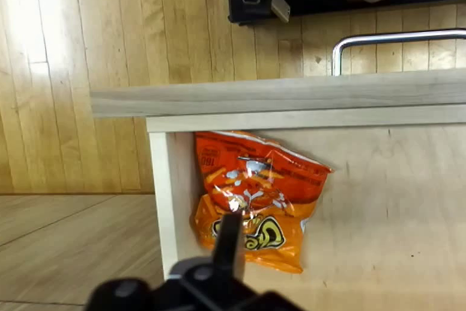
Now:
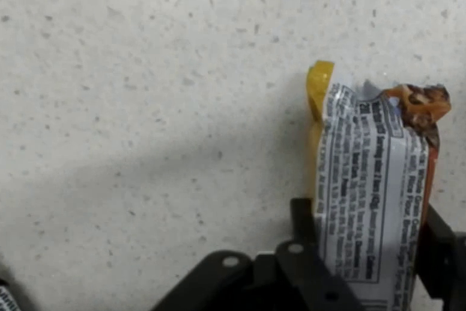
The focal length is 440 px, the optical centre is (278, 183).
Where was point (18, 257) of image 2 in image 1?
out of view
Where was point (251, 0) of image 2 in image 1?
out of view
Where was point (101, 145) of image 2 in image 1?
out of view
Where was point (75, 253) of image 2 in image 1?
out of view
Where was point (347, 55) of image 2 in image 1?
out of view
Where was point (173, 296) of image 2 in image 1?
on the gripper
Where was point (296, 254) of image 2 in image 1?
on the gripper
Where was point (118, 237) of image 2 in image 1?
out of view
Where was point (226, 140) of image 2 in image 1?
out of view
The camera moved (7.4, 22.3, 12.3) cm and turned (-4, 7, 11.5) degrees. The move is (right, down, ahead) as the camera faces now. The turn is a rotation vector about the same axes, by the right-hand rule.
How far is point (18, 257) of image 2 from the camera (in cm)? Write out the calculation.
Match in image 1: out of view, so can't triangulate
Depth ~ 19.3 cm
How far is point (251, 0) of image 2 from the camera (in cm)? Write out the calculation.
Match in image 1: out of view, so can't triangulate
Depth ~ 16.3 cm
